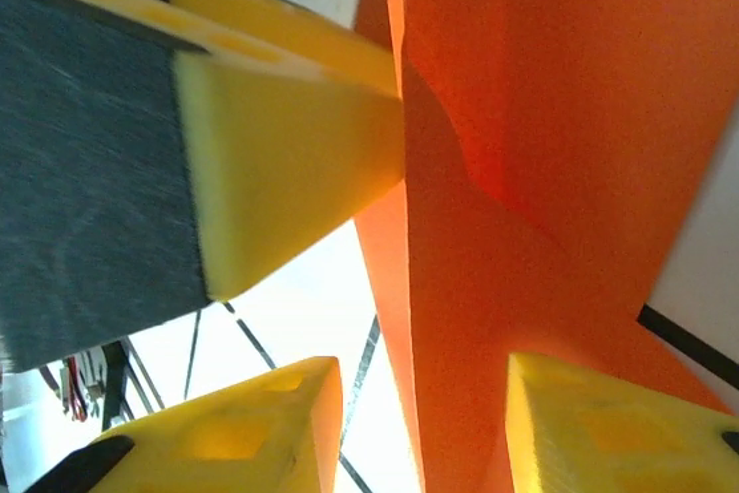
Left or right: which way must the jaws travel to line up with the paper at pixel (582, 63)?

Right.

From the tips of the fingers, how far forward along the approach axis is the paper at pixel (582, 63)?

0.031 m.

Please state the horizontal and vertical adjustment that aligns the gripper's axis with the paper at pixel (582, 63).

Right by 0.031 m, up by 0.049 m.

